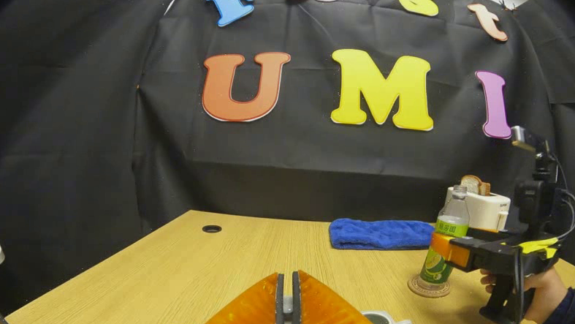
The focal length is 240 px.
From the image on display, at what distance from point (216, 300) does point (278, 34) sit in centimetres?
88.5

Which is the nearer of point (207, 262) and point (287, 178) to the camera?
point (207, 262)

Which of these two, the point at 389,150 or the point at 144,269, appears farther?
the point at 389,150

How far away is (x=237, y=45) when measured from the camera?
73.7 centimetres

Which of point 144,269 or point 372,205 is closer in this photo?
point 144,269

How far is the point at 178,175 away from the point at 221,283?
0.512m

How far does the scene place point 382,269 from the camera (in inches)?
15.57

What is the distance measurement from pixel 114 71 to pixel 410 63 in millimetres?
1014

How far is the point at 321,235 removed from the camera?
581 mm

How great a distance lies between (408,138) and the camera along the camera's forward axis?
0.659 metres

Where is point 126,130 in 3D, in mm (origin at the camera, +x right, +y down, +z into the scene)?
(-563, -138, 672)

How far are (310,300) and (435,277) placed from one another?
1.057ft

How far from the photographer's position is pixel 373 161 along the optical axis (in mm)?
669

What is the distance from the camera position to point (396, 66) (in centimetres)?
66.3

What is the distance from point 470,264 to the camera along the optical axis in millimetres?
197

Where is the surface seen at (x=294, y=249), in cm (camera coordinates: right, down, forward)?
(1.6, 22.2, 49.2)

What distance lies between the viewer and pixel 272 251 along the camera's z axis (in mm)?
473
